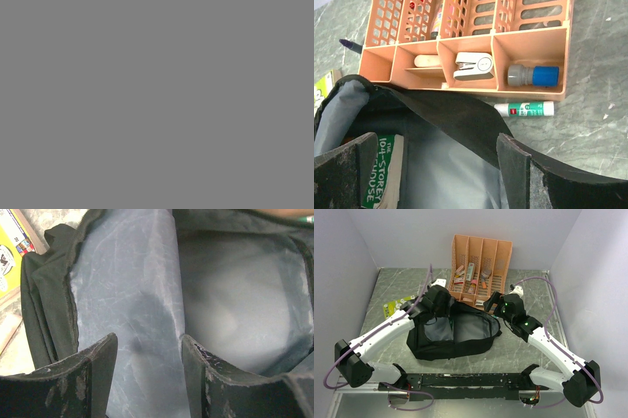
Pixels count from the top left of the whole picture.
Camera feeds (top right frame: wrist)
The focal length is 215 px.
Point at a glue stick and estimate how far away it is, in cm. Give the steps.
Location: (525, 109)
Endpoints: (496, 109), (554, 108)
Span in pixels = √((554 - 496)² + (109 - 108)²) = 58 px
True span ≈ 7.7 cm
Distance from the camera = focal length · true span / span in pixels = 215 · 7.7 / 58 = 28.5 cm
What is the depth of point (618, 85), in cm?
26.4
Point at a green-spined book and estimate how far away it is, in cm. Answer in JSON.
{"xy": [382, 173], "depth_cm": 37.1}
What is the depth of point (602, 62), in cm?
27.6
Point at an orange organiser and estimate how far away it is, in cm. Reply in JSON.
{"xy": [528, 47], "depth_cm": 28.3}
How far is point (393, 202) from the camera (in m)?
0.36
